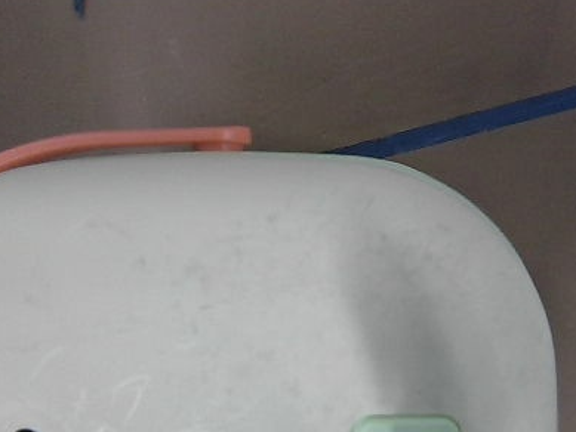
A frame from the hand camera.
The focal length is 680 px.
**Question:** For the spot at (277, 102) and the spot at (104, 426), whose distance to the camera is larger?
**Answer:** The spot at (277, 102).

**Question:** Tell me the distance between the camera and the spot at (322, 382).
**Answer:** 0.161 m.

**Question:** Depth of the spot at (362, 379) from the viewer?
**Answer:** 0.159 m.

